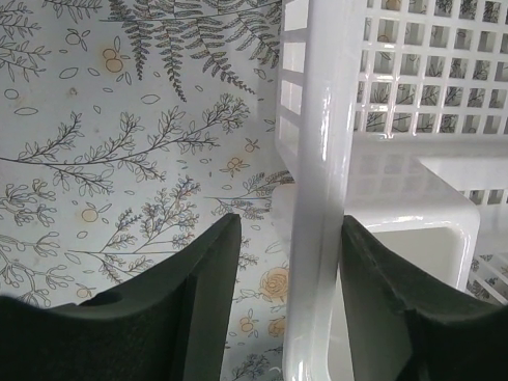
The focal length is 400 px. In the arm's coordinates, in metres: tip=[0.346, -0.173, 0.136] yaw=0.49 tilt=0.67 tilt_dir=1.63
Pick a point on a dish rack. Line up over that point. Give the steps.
Dish rack: pixel (454, 52)
Where the gripper would land: (287, 220)
Gap right in the picture ≈ 0.156 m
Gap up in the picture ≈ 0.062 m
Picture right, in the arm's axes = (cos(yaw), sin(yaw)) = (cos(0.49), sin(0.49)) = (0.882, 0.471)
Picture up, in the arm's axes = (-sin(yaw), cos(yaw)) = (-0.471, 0.882)
Move = gap right × picture right + gap up × picture up = 0.156 × (0.882, 0.471) + 0.062 × (-0.471, 0.882) = (0.108, 0.128) m
Target = tip + move = (0.346, -0.173) + (0.108, 0.128) = (0.454, -0.045) m
Distance to move = √(0.108² + 0.128²) = 0.167 m
Already lined up (within 0.02 m)? 0.167 ≥ 0.02, so no
